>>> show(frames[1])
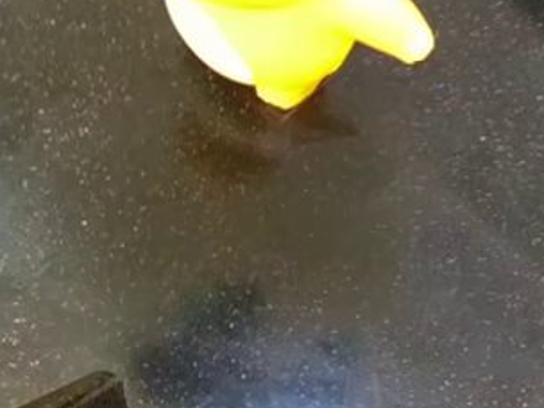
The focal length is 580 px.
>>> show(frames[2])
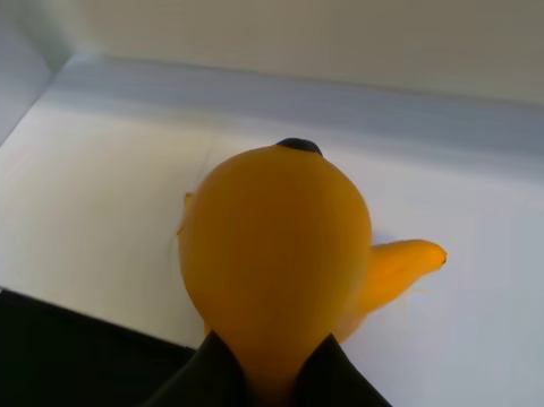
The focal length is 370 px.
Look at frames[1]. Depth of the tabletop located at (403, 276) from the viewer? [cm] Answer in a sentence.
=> The tabletop located at (403, 276) has a depth from the camera of 22.7 cm.
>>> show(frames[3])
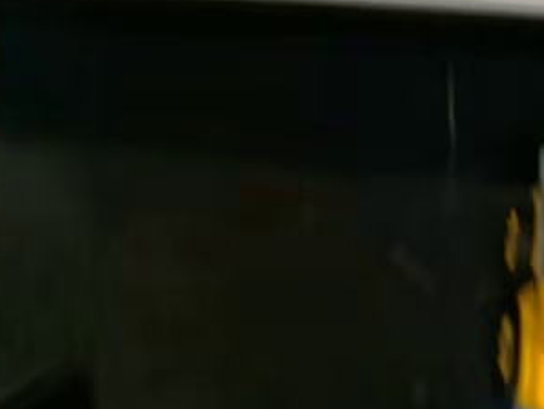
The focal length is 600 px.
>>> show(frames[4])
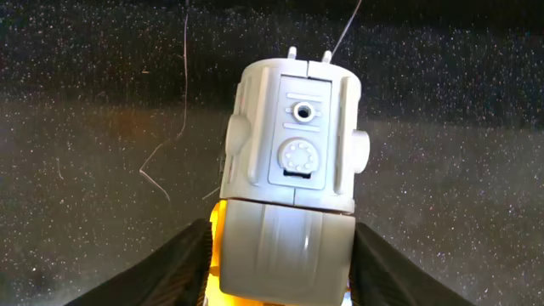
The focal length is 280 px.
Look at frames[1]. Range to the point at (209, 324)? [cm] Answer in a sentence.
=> The depth of the point at (209, 324) is 21.9 cm.
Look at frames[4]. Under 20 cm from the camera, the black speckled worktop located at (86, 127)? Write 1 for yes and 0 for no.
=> 1
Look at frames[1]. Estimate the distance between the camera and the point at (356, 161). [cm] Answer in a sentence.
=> The point at (356, 161) appears at a camera distance of 23.4 cm.
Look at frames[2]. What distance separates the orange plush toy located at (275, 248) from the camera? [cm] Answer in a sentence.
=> Seen from the camera, the orange plush toy located at (275, 248) lies at a depth of 7.3 cm.
